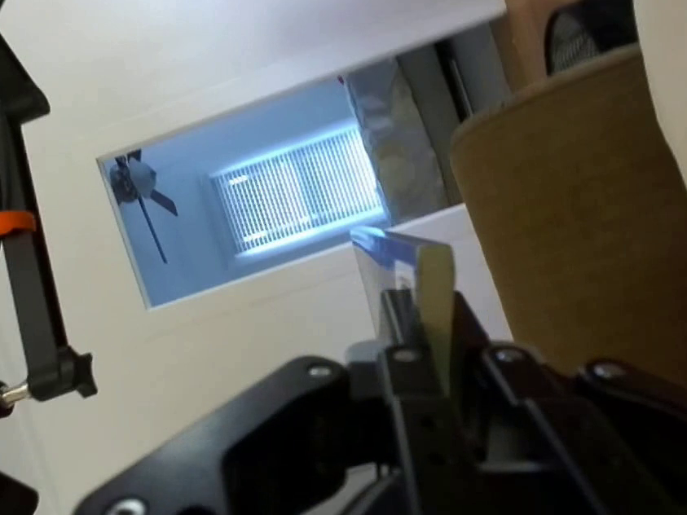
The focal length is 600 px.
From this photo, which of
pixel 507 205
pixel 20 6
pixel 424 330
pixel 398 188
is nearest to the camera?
pixel 424 330

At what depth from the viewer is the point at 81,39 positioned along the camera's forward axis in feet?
9.365

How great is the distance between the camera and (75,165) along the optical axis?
2.901 metres

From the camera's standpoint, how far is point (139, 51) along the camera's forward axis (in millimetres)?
2860

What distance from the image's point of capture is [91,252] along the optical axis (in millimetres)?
2929

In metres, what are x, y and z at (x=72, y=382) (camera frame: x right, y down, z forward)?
(-0.200, 0.093, 0.430)

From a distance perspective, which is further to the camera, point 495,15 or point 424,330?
point 495,15

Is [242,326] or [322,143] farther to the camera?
[322,143]

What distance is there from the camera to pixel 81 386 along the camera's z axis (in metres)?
0.438

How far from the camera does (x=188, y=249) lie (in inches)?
156.91

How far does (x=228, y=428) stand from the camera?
0.330ft

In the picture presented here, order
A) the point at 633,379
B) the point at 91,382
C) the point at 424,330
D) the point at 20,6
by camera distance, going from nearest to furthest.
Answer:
the point at 633,379
the point at 424,330
the point at 91,382
the point at 20,6

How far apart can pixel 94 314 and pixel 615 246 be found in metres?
2.752

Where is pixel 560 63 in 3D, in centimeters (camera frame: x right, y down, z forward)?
(38.0, -34.2, 108.3)

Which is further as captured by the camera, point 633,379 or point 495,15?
point 495,15

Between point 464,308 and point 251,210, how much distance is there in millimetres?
4000

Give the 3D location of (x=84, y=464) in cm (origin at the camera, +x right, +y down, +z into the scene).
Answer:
(-133.3, 106.3, 299.0)

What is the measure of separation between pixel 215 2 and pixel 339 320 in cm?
164.4

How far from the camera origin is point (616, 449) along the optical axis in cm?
9.2

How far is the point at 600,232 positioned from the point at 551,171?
90 millimetres

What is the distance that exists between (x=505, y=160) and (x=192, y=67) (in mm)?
2445

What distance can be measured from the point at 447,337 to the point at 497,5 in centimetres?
301.3

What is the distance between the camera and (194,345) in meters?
2.956
